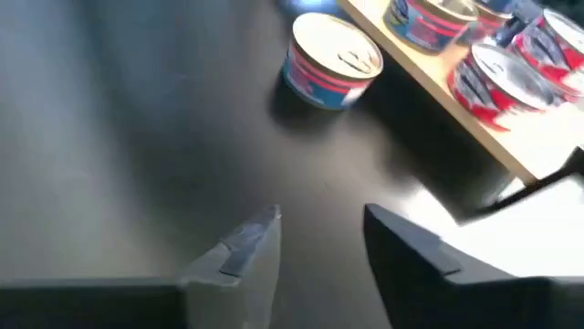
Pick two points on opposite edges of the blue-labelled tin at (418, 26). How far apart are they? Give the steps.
True size ≈ 7.2 cm
Edges: (388, 26), (466, 26)
Size in the image = 466 − 388 = 78 px
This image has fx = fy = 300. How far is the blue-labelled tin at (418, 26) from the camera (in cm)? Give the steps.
Depth = focal length × true size / size in the image = 300 × 7.2 / 78 = 27.7 cm
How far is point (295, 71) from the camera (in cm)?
25.8
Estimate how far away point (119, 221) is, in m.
0.158
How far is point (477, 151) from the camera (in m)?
0.315
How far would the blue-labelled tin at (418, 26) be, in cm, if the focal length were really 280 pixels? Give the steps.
Depth = focal length × true size / size in the image = 280 × 7.2 / 78 = 25.8 cm
